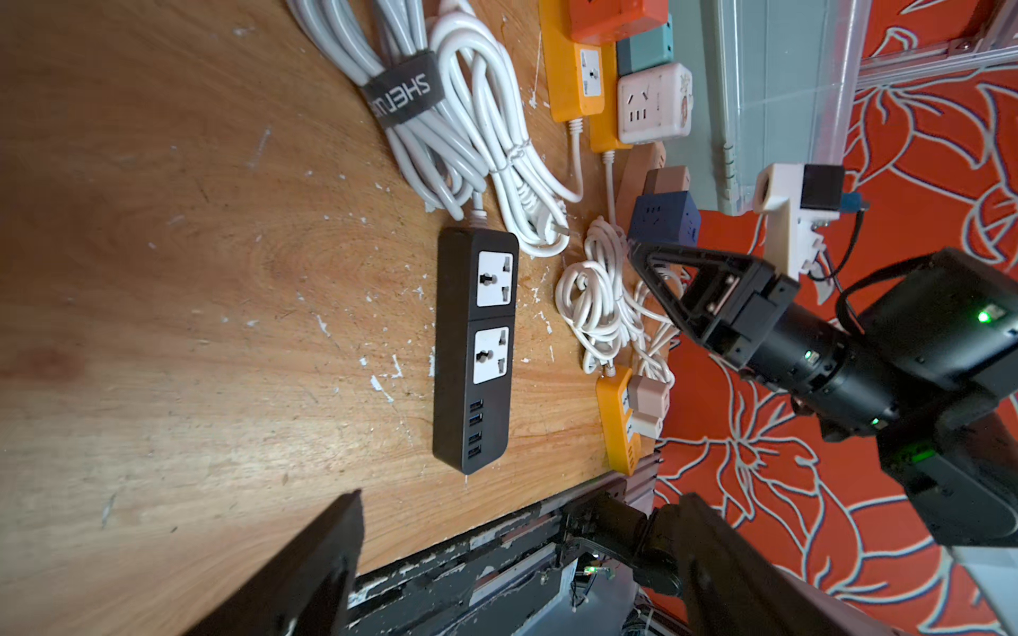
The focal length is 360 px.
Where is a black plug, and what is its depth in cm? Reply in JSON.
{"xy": [479, 255], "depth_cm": 22.7}
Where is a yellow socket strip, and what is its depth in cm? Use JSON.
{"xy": [613, 387], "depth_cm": 43.9}
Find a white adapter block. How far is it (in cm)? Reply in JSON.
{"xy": [655, 91], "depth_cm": 32.1}
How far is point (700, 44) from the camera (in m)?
0.357
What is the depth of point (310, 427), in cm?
18.7
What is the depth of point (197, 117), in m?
0.139
